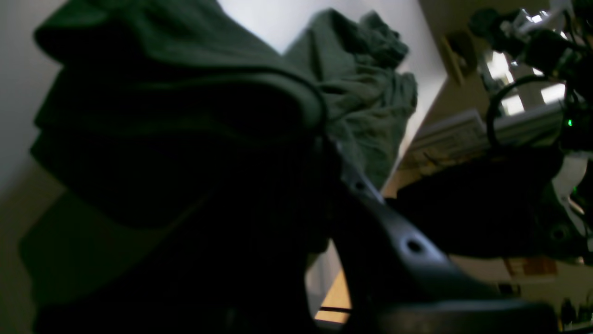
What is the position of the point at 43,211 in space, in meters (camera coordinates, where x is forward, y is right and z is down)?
(0.108, -0.112, 0.018)

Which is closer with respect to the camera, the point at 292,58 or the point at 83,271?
the point at 83,271

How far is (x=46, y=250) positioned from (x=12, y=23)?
0.105m

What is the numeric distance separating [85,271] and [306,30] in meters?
0.299

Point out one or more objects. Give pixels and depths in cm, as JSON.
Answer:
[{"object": "t-shirt", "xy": [361, 93], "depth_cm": 32.8}]

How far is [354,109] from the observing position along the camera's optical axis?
317 millimetres

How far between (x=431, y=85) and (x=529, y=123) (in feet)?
0.810

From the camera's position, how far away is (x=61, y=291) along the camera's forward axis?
0.107 m

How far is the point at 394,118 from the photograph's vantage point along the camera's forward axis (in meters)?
0.377

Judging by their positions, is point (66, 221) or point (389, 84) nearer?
point (66, 221)

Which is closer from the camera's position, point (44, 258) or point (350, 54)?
point (44, 258)

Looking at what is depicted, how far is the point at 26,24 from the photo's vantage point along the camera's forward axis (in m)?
0.116

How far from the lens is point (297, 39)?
281mm

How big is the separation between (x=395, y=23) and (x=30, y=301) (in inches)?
29.02

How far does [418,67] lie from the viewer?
0.654m

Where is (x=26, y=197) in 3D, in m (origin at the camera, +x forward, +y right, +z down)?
(0.104, -0.116, 0.012)

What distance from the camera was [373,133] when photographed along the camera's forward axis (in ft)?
1.066

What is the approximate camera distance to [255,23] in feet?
0.779
